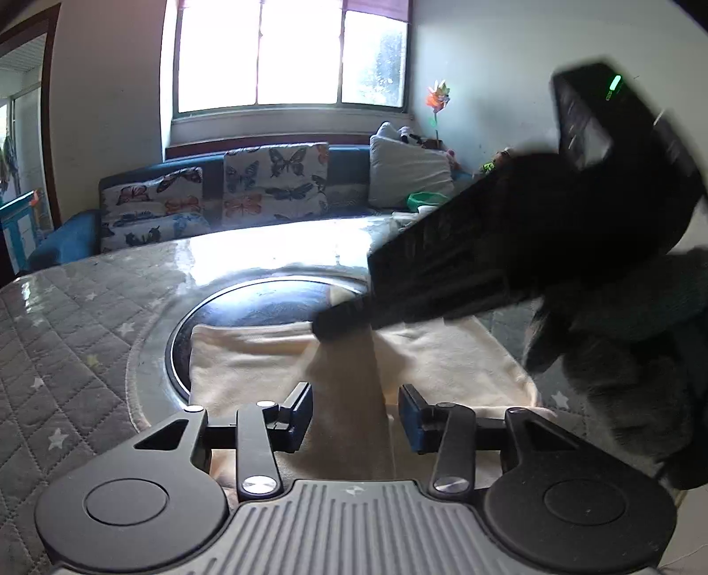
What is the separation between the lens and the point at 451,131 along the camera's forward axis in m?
2.256

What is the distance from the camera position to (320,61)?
2.195 meters

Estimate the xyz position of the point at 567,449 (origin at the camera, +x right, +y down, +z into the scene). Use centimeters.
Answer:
(5.5, 3.6, 6.8)

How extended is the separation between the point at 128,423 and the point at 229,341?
12.8cm

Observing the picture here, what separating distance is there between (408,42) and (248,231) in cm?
302.3

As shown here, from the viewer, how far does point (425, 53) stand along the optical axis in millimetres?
2195

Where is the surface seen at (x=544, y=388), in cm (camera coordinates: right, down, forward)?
(17.4, 7.1, 26.6)

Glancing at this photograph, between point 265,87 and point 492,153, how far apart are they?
6.073 feet

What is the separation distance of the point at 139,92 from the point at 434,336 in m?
2.094

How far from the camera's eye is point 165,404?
0.233m

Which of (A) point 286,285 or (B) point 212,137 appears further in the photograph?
(B) point 212,137

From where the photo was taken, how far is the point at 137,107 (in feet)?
4.338

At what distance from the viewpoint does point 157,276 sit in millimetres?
420

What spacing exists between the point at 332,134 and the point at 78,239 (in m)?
1.886

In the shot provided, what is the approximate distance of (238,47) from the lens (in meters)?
1.872

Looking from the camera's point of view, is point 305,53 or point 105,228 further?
point 305,53

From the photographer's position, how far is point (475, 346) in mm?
307

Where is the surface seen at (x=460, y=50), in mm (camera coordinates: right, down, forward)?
(795, -2008, 1847)

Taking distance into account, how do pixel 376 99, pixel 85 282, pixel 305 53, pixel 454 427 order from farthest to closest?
pixel 376 99, pixel 305 53, pixel 85 282, pixel 454 427

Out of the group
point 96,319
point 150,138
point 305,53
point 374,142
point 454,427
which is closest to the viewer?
point 454,427

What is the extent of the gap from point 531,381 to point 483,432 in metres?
0.206

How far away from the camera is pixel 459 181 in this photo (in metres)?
2.054

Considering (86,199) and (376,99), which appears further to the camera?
(376,99)
